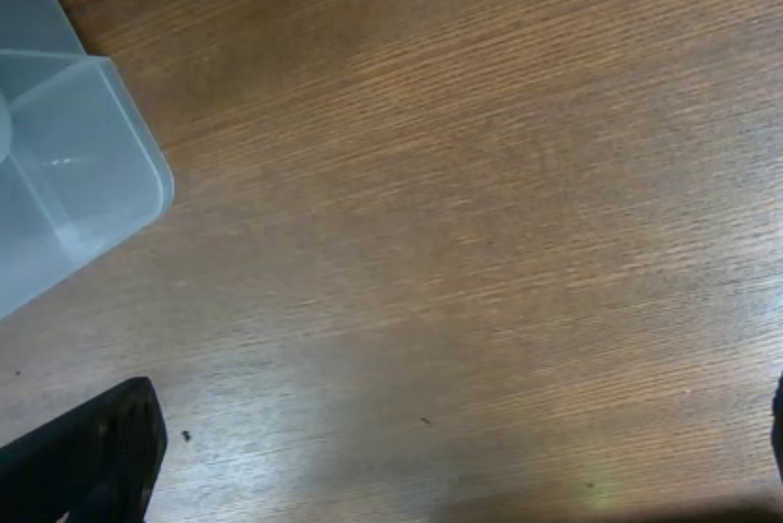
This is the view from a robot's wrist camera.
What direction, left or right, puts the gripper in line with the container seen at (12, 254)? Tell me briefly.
Left, I think.

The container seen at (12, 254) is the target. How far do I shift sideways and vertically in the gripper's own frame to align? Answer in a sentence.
Move 8.9 inches left and 3.4 inches down.

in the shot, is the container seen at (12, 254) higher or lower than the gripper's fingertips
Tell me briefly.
In the shot, the container seen at (12, 254) appears higher than the gripper's fingertips.

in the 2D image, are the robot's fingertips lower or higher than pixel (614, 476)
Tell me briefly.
In the 2D image, the robot's fingertips appear higher than pixel (614, 476).

